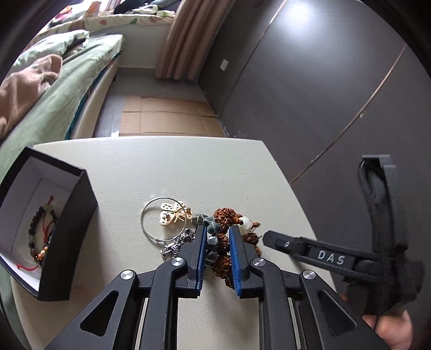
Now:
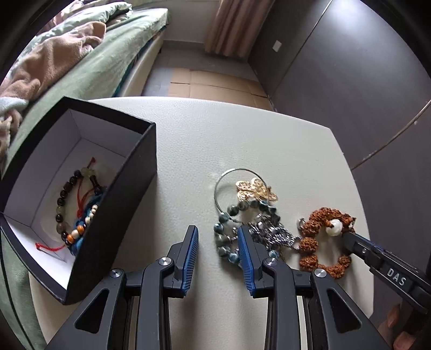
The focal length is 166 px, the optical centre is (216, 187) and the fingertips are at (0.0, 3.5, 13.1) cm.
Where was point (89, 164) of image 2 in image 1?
[49, 201]
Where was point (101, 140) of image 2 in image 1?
[55, 181]
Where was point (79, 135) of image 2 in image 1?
[40, 176]
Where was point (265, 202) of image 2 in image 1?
[184, 221]
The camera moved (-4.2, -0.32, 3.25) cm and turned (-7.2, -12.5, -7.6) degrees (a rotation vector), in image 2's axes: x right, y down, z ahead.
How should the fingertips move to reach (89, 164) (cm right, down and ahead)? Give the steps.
Same point in image 1: (49, 201)
Lens distortion: too large to triangulate
Depth by eye: about 11.9 cm
Right of the camera: about -11.7 cm
Down from the camera: about -2.1 cm
Offset = (right, down, depth) - fingertips = (-11.7, -2.1, 11.9) - (0.0, 3.5, 13.1) = (-11.7, -5.6, -1.2) cm
Would the fingertips close on that exact spot? no
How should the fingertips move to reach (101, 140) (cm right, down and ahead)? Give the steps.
Same point in image 1: (55, 181)
Lens distortion: too large to triangulate
Depth by eye: about 12.2 cm
Right of the camera: about -10.7 cm
Down from the camera: about -4.3 cm
Offset = (right, down, depth) - fingertips = (-10.7, -4.3, 12.2) - (0.0, 3.5, 13.1) = (-10.7, -7.8, -0.9) cm
Would the fingertips close on that exact spot? no
